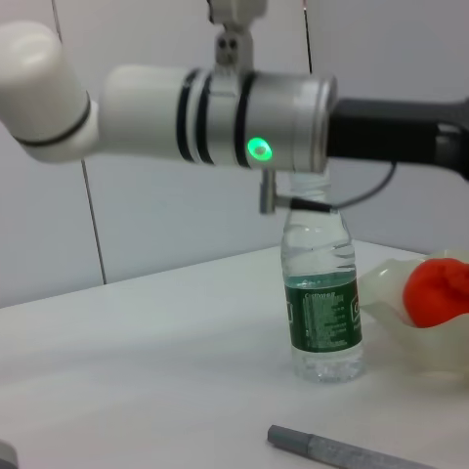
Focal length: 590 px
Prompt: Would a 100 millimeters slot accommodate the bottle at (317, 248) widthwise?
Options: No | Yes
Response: Yes

